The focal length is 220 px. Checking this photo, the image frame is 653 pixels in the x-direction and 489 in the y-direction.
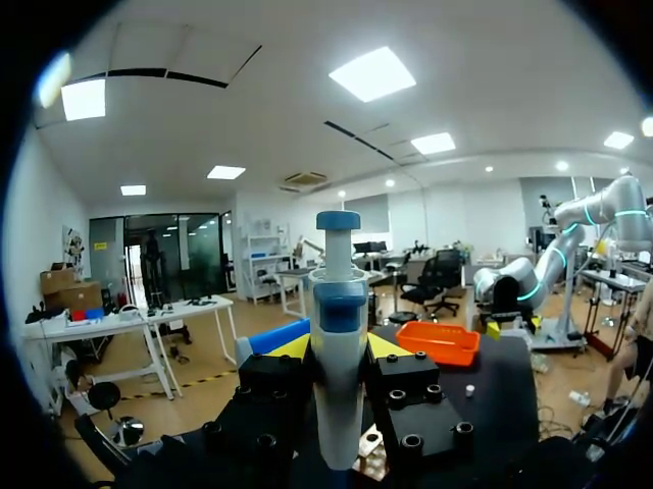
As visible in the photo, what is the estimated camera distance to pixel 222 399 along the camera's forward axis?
1.290 m

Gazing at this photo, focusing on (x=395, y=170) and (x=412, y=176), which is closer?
(x=395, y=170)

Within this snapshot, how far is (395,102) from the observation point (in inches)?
72.60

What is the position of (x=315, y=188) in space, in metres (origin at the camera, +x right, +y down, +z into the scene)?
(-0.524, -1.643, 5.225)

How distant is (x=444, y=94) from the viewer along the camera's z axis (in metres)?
1.566

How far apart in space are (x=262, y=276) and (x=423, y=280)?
10.676 ft

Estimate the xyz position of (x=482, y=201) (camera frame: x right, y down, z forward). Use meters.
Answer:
(3.469, -1.282, 4.232)

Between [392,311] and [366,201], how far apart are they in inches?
149.87

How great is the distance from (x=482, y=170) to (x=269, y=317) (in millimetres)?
5089

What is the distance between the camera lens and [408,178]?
14.778 ft

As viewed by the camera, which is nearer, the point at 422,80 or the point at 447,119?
the point at 422,80

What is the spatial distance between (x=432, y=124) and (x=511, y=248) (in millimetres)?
3602

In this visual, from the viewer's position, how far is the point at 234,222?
4.770m

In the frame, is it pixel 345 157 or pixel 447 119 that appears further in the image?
pixel 345 157

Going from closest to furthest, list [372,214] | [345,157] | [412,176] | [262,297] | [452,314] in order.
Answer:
1. [452,314]
2. [345,157]
3. [412,176]
4. [262,297]
5. [372,214]

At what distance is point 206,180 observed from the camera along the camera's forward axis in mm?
3618

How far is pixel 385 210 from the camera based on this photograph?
5897 mm

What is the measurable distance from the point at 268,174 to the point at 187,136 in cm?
207.8

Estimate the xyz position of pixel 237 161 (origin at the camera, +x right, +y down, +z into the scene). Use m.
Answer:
(-1.638, -1.538, 3.062)

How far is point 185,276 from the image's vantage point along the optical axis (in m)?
4.598

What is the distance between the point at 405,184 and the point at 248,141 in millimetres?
3861

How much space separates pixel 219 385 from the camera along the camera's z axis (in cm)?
147.8

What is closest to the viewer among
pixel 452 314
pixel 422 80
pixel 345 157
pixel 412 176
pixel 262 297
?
pixel 422 80
